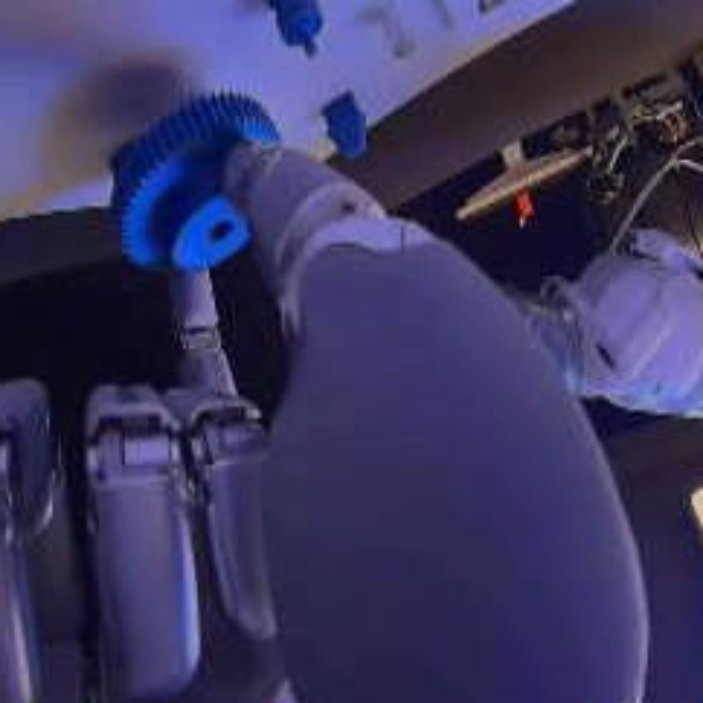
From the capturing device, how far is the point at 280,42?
12.6cm

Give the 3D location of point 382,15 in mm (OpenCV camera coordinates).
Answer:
(15, -109, 138)

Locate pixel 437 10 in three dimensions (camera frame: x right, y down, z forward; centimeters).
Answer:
(4.1, -12.0, 14.8)

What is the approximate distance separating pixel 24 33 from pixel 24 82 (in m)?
0.02

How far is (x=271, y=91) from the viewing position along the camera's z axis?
0.513ft

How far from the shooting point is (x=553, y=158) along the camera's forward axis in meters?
1.29

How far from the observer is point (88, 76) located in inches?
3.48

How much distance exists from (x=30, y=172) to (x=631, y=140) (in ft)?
4.46

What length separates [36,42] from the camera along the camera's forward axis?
65mm

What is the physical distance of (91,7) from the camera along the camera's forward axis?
6.8cm

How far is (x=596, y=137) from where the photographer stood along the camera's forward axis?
1.18 m

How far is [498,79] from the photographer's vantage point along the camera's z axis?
267 millimetres

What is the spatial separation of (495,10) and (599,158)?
53.88 inches

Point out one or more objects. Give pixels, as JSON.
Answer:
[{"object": "gear", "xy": [193, 184]}]
